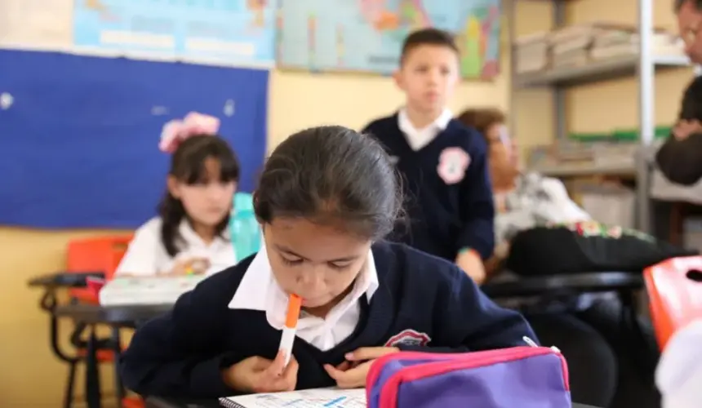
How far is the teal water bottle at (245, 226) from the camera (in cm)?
207.8
